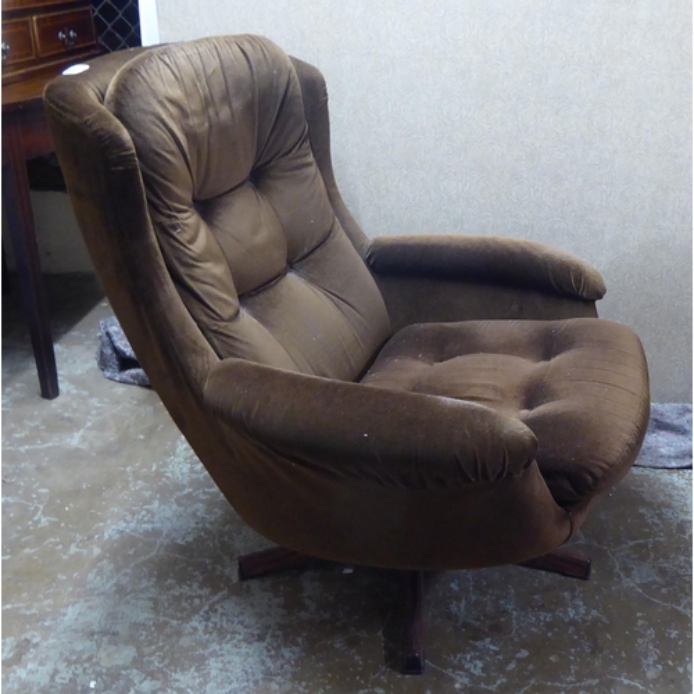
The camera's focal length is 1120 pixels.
what length is the padded armrest located at (368,426)
(in m) Roughly is fine. Answer in a sentence.
=> At full length, the padded armrest located at (368,426) measures close to 0.5 m.
Which is farther away in this picture, the padded armrest located at (368,426) or the chair seat cushion? Answer in a sentence.
=> Out of the padded armrest located at (368,426) and the chair seat cushion, the one further from the camera is the chair seat cushion.
What depth does the camera see the chair backrest at (m)? Roughly is fine. Answer in a sentence.
=> The scene depth at the chair backrest is 1.9 m.
Does a 0.07 m opening suffice to grasp the padded armrest located at (368,426) across its width?
=> no
